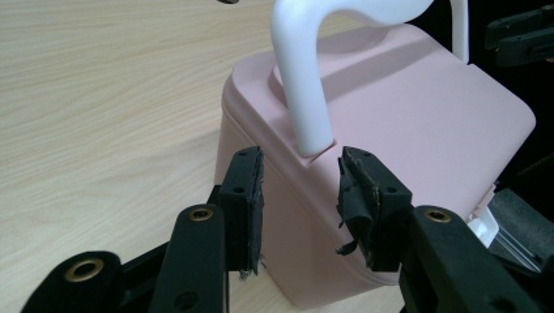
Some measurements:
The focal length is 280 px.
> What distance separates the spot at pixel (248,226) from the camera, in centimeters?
The spot at pixel (248,226) sits about 7.4 centimeters away.
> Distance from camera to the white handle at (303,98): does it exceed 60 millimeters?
yes
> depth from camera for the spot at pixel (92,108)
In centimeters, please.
Maybe 30.0 centimeters.
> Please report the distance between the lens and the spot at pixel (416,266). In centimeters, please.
It's roughly 7.0 centimeters from the lens.
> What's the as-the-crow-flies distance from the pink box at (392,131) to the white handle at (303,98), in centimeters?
approx 7.1 centimeters
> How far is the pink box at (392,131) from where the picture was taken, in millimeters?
Maybe 172 millimeters.
